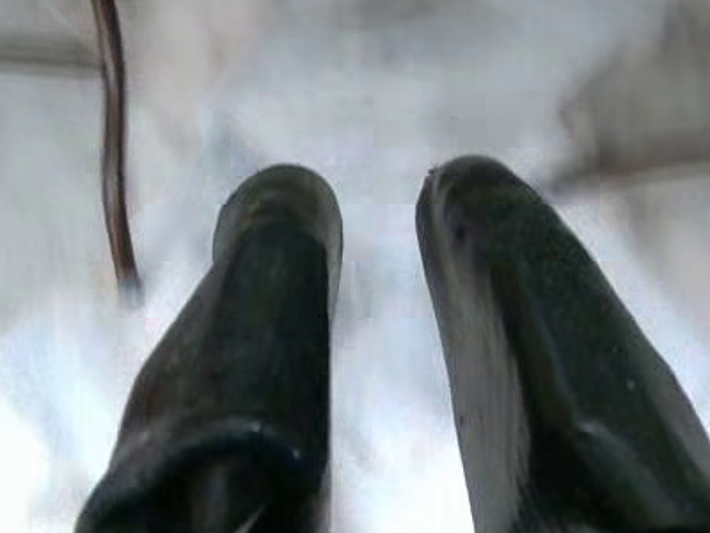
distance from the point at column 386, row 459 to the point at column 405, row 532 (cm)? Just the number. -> 6.5
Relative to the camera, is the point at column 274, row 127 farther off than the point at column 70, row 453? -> Yes.
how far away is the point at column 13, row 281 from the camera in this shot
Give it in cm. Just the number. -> 74.3
